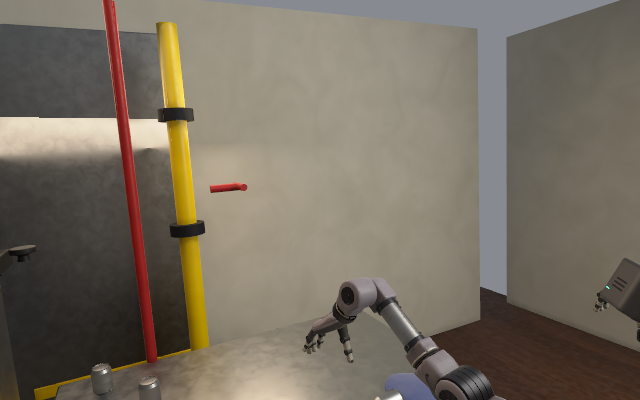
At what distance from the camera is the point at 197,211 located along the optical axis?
8.488 feet

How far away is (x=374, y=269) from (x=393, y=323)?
2318 millimetres

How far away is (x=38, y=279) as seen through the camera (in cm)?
213.9

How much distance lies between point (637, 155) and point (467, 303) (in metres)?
1.815

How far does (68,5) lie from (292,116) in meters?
1.432

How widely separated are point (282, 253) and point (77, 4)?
6.388ft

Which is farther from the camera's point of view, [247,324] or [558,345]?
[558,345]

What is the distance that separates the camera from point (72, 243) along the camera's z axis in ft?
7.194

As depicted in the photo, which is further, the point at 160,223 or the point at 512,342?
the point at 512,342

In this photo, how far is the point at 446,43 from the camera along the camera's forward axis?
3358 mm

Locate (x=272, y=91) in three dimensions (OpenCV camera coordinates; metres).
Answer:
(-0.328, -0.749, 2.735)

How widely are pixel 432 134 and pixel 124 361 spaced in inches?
110.47

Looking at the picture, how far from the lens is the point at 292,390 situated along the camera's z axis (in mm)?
1454

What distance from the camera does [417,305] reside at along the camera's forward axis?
347.6 centimetres

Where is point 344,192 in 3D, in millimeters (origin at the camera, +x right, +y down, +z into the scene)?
(189, -58, 3055)

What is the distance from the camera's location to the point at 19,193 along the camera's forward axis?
206.9 centimetres

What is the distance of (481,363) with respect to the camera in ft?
10.131

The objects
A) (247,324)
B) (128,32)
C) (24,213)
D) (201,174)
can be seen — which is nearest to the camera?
(24,213)

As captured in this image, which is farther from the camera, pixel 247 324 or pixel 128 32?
pixel 247 324

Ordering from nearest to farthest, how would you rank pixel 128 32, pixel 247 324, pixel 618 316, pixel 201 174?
pixel 128 32
pixel 201 174
pixel 247 324
pixel 618 316

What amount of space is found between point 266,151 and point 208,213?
578mm

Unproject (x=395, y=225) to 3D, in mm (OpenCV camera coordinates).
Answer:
(628, 212, 3294)

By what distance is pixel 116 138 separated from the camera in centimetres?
224.1
